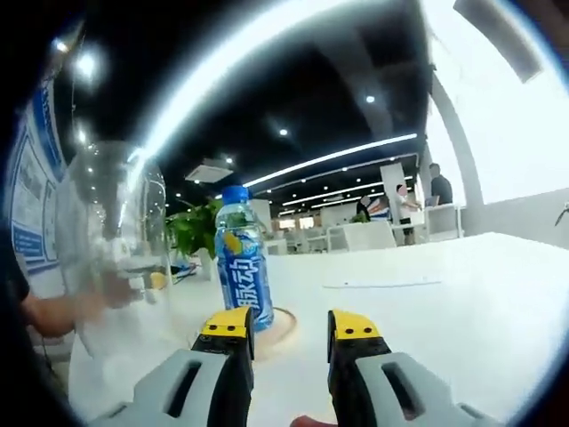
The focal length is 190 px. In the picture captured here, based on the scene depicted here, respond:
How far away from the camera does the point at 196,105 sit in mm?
2083

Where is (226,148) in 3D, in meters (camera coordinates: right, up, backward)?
(-1.286, 1.374, -3.305)

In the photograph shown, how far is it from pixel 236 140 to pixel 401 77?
304.7 cm

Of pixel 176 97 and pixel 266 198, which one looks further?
pixel 266 198

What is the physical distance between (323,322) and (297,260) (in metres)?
0.745

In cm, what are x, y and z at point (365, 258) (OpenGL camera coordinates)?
(31.9, -17.2, -76.7)

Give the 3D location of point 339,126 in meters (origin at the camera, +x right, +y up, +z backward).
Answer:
(0.871, 1.728, -3.151)

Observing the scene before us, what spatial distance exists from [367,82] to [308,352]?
3093mm

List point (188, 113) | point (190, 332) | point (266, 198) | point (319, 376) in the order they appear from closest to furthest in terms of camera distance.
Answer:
1. point (319, 376)
2. point (190, 332)
3. point (188, 113)
4. point (266, 198)

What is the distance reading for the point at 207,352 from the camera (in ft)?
0.184

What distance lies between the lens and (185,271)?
739mm

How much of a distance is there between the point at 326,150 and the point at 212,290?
3.945 m

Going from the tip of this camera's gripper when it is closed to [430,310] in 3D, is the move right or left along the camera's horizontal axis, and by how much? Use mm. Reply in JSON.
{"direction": "right", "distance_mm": 198}

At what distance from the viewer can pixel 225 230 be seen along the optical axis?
23.2cm

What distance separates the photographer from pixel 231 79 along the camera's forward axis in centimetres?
183.3

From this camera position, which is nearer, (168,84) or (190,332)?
(190,332)

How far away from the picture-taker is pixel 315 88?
2.221m

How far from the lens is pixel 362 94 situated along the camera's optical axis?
234.2 centimetres

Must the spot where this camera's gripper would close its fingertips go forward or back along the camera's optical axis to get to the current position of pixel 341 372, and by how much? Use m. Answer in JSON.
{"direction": "back", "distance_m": 0.072}

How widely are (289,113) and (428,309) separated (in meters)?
3.111

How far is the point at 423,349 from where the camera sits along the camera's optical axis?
12.9 cm

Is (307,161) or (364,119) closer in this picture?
(364,119)

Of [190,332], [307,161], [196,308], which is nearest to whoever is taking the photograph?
[190,332]

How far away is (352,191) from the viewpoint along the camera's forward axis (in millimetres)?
5519

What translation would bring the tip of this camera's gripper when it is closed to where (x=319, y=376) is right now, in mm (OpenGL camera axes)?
(15, -101, -9)

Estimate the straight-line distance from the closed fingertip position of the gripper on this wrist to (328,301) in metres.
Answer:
0.260

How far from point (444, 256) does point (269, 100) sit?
110.28 inches
